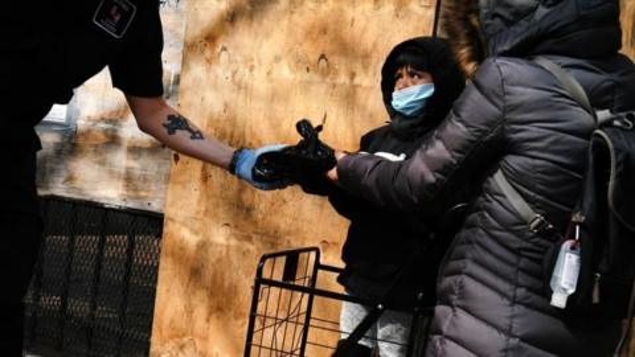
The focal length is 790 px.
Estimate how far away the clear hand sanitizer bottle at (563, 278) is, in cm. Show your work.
Edges: (574, 239), (556, 307)
Actual size ≈ 17.8 cm
Size in the image = √((574 − 556)² + (307 − 239)²) = 70 px
Depth = focal length × actual size / size in the image = 790 × 17.8 / 70 = 200.9 cm
